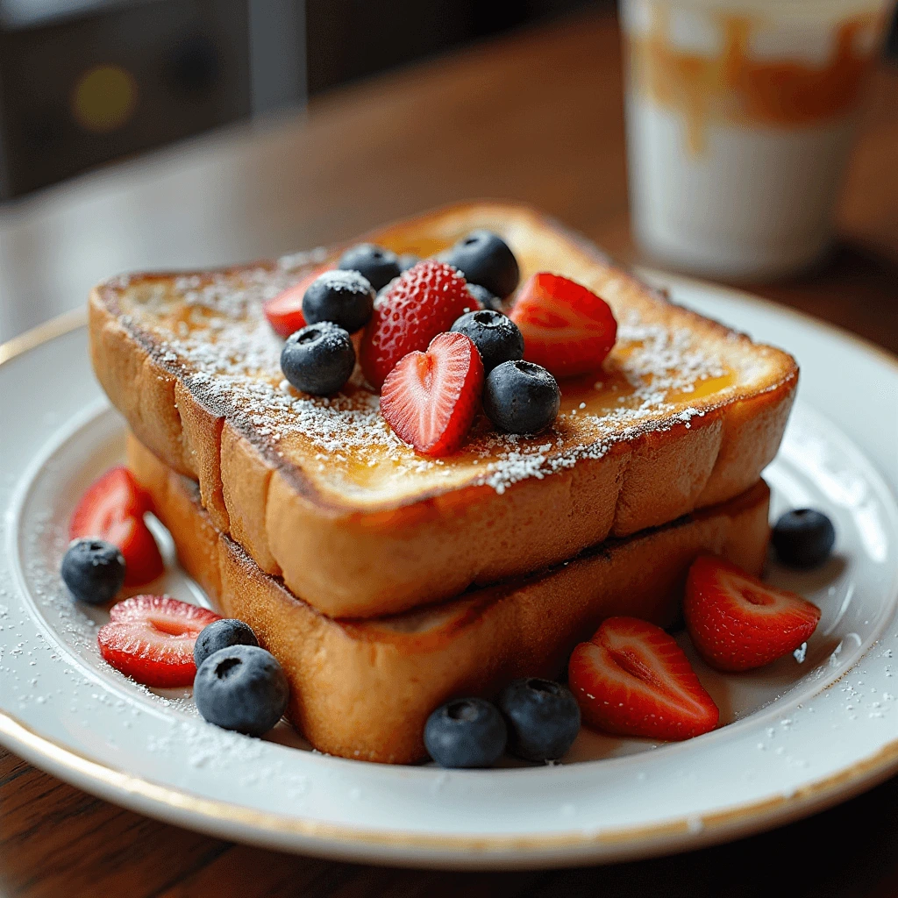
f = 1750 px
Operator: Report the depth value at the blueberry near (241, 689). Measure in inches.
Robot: 12.9
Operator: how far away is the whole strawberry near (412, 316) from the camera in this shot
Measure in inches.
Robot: 14.6
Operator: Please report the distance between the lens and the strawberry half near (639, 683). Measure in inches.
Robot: 13.4
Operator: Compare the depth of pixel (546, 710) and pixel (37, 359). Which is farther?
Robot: pixel (37, 359)
